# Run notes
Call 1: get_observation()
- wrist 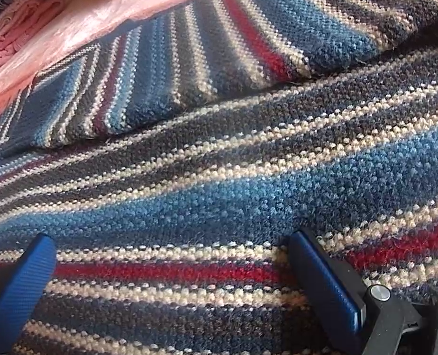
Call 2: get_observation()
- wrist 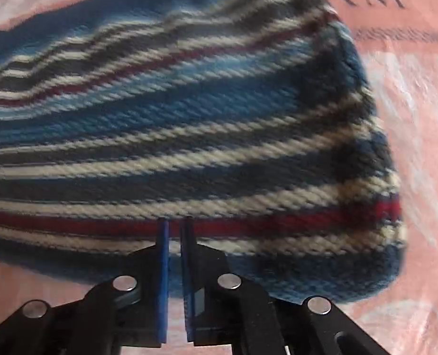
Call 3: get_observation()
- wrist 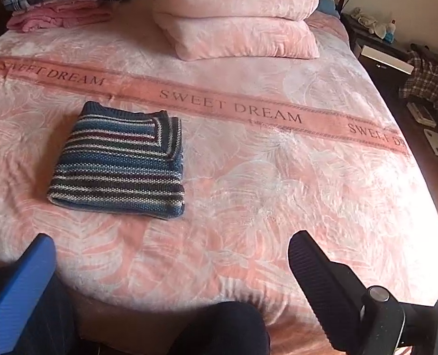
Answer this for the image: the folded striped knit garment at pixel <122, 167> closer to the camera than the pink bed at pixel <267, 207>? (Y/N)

Y

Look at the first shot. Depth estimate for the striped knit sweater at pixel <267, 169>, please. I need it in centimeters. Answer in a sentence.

Relative to the camera, the striped knit sweater at pixel <267, 169> sits at a depth of 13.2cm.

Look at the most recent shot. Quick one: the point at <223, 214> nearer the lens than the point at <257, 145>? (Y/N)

Y

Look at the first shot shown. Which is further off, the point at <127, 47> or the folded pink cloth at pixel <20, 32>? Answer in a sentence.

Seen from the camera, of the point at <127, 47> and the folded pink cloth at pixel <20, 32> the further one is the folded pink cloth at pixel <20, 32>.

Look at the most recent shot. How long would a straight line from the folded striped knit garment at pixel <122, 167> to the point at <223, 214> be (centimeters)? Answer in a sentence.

The 3D distance between the folded striped knit garment at pixel <122, 167> and the point at <223, 214> comes to 21.6cm.

